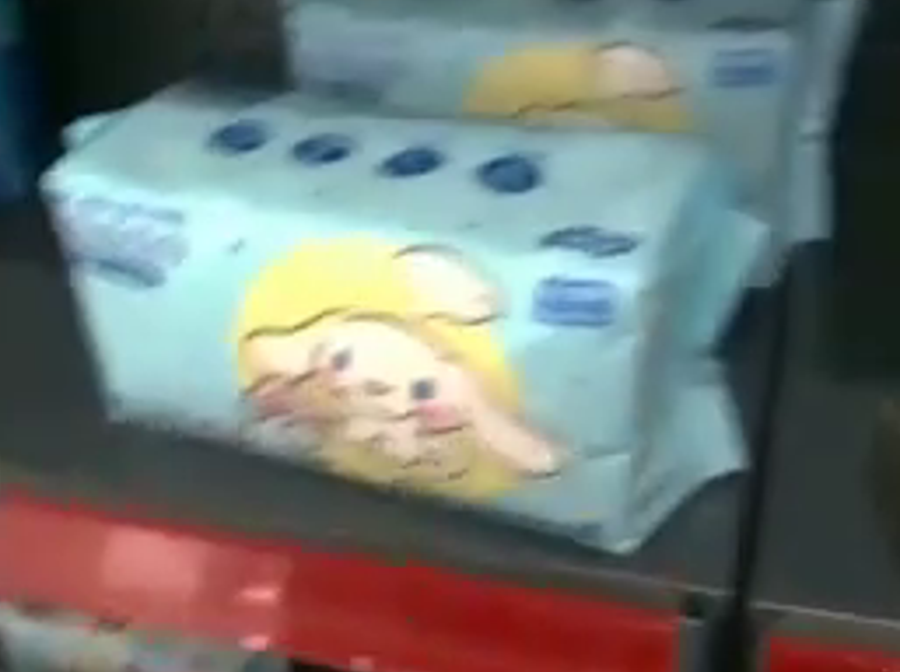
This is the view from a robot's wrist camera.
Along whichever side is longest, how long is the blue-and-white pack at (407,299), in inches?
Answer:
8.2 in
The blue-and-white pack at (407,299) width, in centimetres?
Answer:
11.5 cm
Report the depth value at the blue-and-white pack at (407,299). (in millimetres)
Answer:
327 mm
